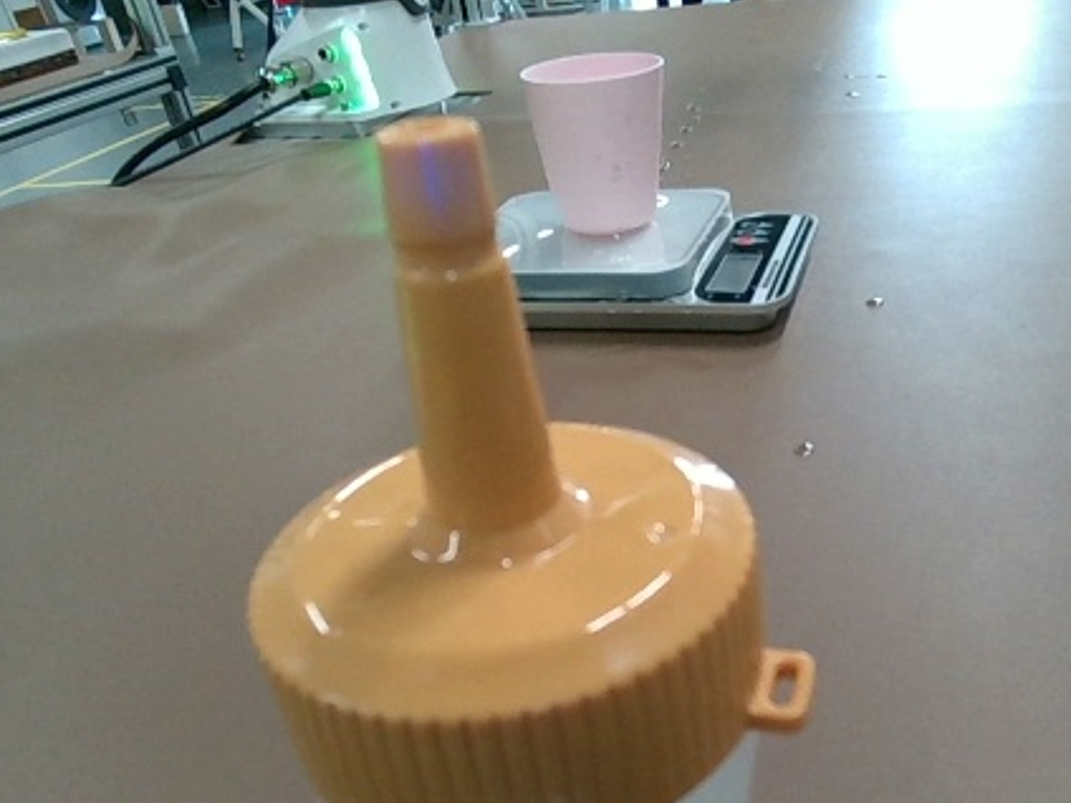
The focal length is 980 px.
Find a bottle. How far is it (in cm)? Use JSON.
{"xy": [506, 627], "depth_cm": 8.2}
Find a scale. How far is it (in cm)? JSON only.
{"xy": [700, 268], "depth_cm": 54.1}
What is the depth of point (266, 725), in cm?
30.9
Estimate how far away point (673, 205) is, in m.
0.590
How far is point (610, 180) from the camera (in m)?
0.528
